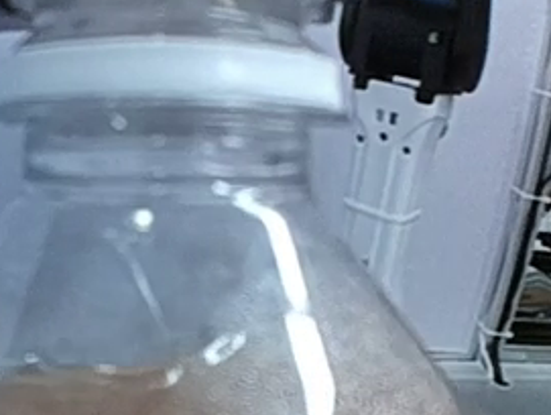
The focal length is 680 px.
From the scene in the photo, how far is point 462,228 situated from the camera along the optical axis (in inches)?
29.98

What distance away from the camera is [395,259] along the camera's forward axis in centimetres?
47.5

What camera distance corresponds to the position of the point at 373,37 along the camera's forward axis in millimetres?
454

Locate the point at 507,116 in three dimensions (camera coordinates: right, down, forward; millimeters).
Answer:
(255, -104, 725)

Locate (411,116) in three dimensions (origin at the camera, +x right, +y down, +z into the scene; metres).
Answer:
(0.091, -0.061, 0.451)

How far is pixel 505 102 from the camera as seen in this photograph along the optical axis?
720 mm

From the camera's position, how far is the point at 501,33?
695 mm

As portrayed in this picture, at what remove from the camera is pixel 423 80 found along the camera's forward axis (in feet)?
1.440

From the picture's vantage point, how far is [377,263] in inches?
18.75

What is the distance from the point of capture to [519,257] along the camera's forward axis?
769 mm

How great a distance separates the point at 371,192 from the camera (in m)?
0.475
